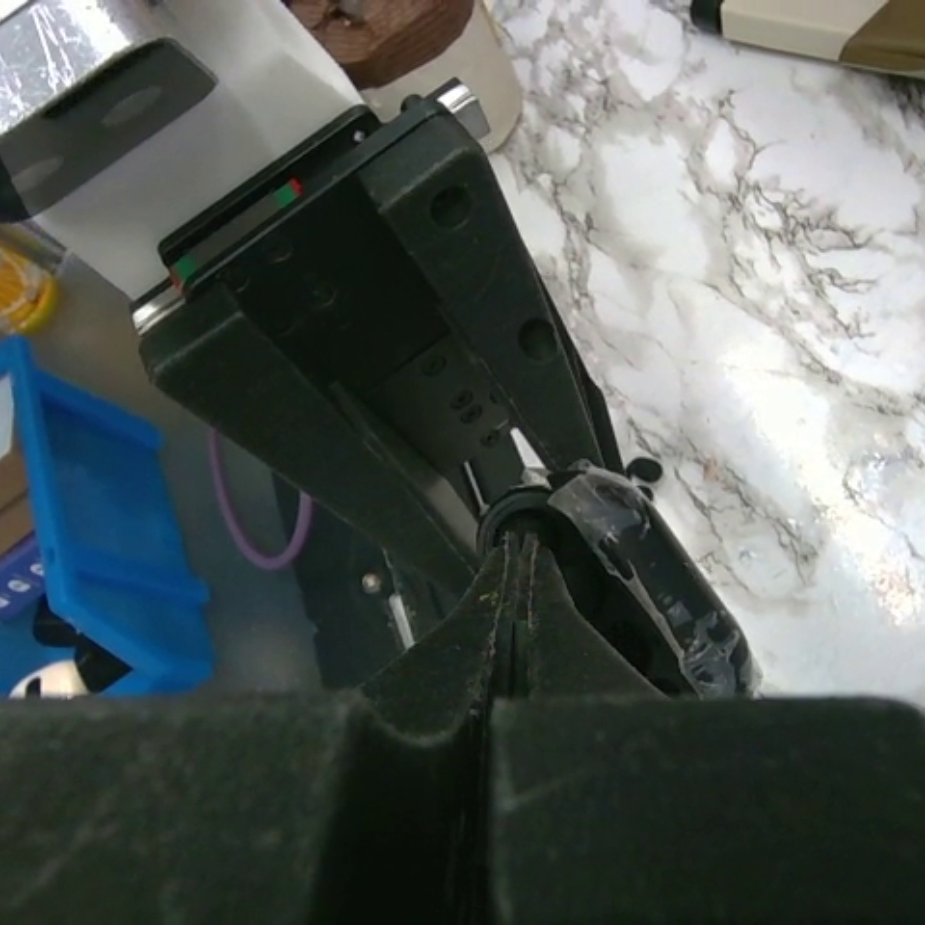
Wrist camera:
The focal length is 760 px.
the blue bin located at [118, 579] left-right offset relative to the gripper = Left by 23.6 centimeters.
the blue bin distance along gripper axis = 14.3 centimeters.
